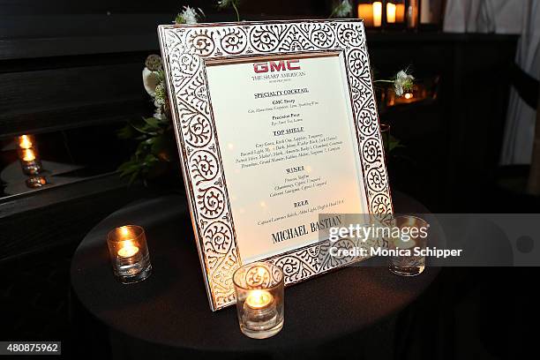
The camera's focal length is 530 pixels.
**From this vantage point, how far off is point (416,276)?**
Roughly 65.4 cm from the viewpoint.

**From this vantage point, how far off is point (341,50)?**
Roughly 67.0 cm from the viewpoint.

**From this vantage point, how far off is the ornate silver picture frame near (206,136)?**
Roughly 59.0 cm from the viewpoint.

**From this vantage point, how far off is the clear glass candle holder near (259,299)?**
Roughly 56.3 cm from the viewpoint.

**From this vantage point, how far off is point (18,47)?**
Roughly 80.5 cm from the viewpoint.

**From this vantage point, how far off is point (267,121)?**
Roughly 62.9 cm from the viewpoint.

